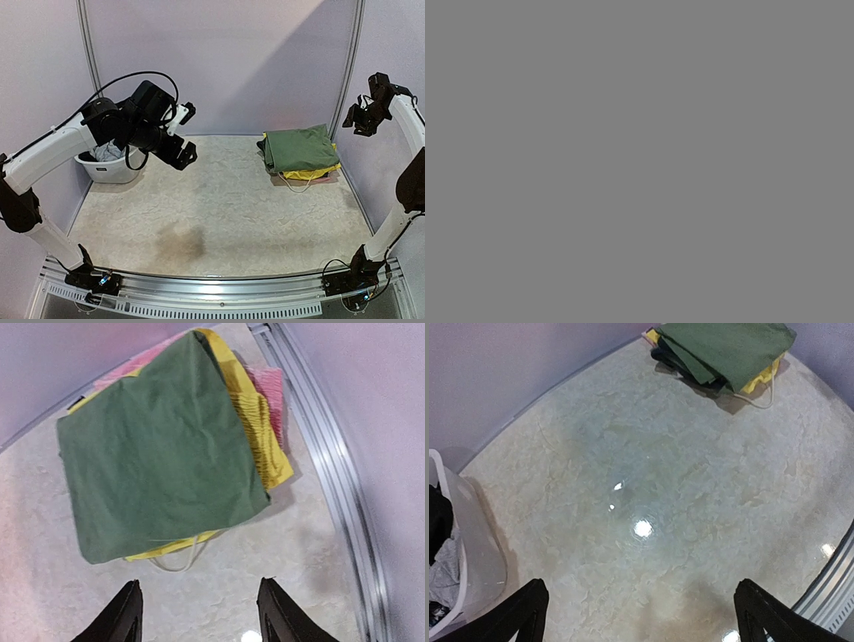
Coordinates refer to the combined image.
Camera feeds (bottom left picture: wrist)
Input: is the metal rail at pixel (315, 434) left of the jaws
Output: no
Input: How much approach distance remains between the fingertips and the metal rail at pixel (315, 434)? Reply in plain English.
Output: The metal rail at pixel (315, 434) lies ahead of the gripper tips, along the gripper axis, by 11 inches.
